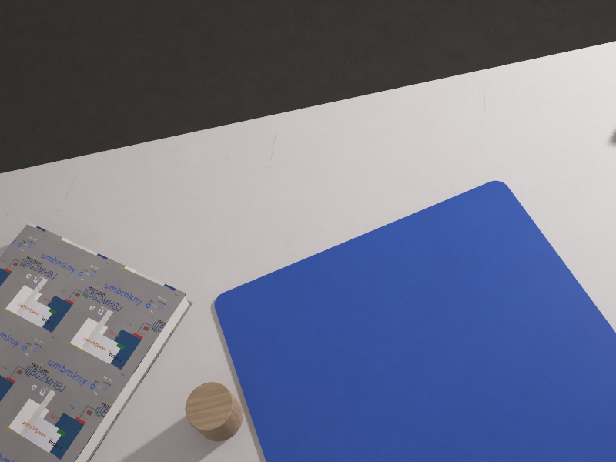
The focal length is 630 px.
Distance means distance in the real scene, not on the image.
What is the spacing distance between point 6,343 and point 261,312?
0.623 feet

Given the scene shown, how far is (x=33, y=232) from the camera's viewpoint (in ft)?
1.692

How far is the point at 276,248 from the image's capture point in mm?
491

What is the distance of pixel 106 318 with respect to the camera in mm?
462

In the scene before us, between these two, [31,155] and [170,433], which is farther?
[31,155]

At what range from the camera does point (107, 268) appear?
1.593 feet

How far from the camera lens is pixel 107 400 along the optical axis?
1.401ft

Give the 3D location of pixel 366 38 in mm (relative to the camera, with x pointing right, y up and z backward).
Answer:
(160, 530, -1730)

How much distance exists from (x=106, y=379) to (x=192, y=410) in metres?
0.075

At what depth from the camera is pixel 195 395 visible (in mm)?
408

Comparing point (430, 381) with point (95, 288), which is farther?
point (95, 288)

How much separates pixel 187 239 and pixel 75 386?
0.141 m

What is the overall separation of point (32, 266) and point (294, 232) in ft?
0.686

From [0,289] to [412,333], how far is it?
1.046 ft

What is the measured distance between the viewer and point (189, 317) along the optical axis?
471 mm

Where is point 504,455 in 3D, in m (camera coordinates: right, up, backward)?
(0.120, -0.137, -0.384)

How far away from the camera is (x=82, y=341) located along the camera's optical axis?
45.5 cm

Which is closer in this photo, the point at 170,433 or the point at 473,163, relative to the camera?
the point at 170,433

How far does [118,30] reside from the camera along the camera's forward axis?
6.296ft

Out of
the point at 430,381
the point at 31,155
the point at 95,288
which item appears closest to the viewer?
the point at 430,381

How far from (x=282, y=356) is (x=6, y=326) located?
21.2 cm

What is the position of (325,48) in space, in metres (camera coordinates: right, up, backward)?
(0.048, 0.503, -1.734)

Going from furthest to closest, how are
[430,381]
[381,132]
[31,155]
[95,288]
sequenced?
[31,155]
[381,132]
[95,288]
[430,381]
